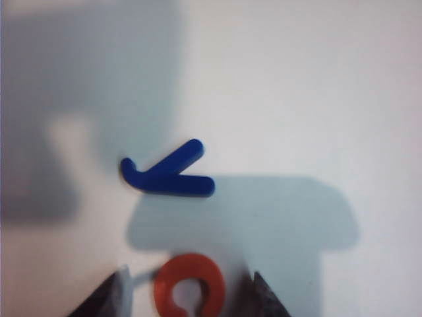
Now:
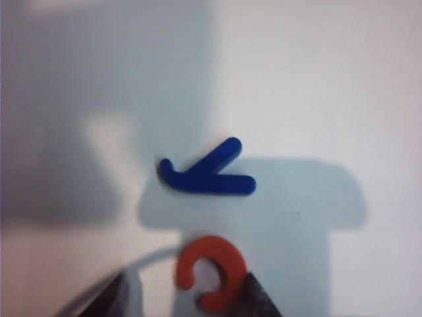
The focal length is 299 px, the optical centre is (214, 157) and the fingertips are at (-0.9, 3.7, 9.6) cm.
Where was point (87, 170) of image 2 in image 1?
[48, 169]
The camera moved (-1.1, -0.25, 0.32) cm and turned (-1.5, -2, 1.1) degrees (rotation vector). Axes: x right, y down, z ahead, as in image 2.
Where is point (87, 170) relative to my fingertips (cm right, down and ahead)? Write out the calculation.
Match in image 1: (48, 169)
Lens distortion: small
Without the rotation = (48, 169) rotated by (1.5, 2, -1.1) degrees = (62, 164)
Disparity in x = 62 - 87 = -25 px
Pixels from centre = 62 - 214 = -152 px
Depth = (focal length · move right - pixels from centre · move ahead) / disparity = (299 · (-1.1) - (-152) · 0.32) / (-25) = (-328.9 - (-48.64)) / (-25) = -280.26 / (-25) = 11.2 cm
Right of the camera = (x - centre x) · depth / focal length = (87 - 214) · 11.2 / 299 = -4.8 cm
Down from the camera = (y - centre y) · depth / focal length = (170 - 157) · 11.2 / 299 = 0.5 cm
From the fingertips = (right, down, depth) - fingertips = (-4.8, 0.5, 11.2) - (-0.9, 3.7, 9.6) = (-3.9, -3.2, 1.6) cm
Between the fingers? no
